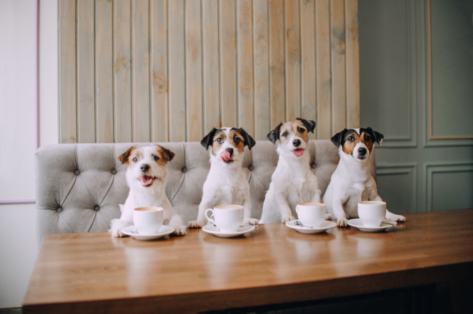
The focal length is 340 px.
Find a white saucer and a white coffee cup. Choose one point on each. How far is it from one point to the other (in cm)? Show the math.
White saucer: at (147, 237), depth ≈ 88.8 cm
White coffee cup: at (226, 217), depth ≈ 91.6 cm
Offset in the image plane ≈ 21.2 cm
Depth offset = 91.6 - 88.8 = 2.8 cm
Straight-line distance = √(offset in the image plane² + depth offset²) = √(21.2² + 2.8²) = 21.4 cm
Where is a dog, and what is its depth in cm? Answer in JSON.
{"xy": [290, 173], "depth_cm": 122.9}
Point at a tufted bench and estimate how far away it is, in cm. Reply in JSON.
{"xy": [104, 185], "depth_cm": 126.9}
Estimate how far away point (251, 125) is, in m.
1.566
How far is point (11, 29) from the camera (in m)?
1.434
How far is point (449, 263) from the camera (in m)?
0.730
